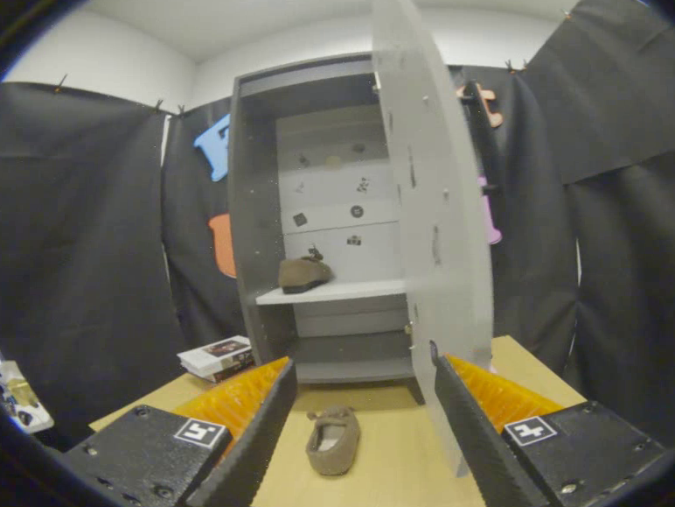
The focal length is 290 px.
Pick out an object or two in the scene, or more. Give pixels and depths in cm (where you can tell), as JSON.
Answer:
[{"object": "wooden table", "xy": [404, 475]}, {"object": "grey shoe cabinet", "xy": [255, 193], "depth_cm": 71.1}, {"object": "cluttered stand", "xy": [10, 392]}]

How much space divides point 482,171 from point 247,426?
1164 mm

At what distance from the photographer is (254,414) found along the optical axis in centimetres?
8.9

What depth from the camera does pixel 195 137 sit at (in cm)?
124.0

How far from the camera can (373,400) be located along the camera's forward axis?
60.6 centimetres

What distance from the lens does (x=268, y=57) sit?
136.5 centimetres

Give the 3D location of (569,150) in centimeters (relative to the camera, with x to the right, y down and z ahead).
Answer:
(90.3, -48.1, 78.1)

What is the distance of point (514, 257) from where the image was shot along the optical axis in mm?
959

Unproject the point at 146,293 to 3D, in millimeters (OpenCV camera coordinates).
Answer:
(-900, 208, 1116)

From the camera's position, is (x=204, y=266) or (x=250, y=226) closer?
(x=250, y=226)

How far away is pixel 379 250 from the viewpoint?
828mm

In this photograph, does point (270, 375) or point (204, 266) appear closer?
point (270, 375)

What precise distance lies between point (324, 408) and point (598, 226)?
113.1 cm

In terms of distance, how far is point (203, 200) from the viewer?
122.9cm

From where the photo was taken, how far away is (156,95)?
116.5 cm

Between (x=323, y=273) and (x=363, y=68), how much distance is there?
61.9 centimetres

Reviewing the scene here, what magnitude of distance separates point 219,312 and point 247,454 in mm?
1270
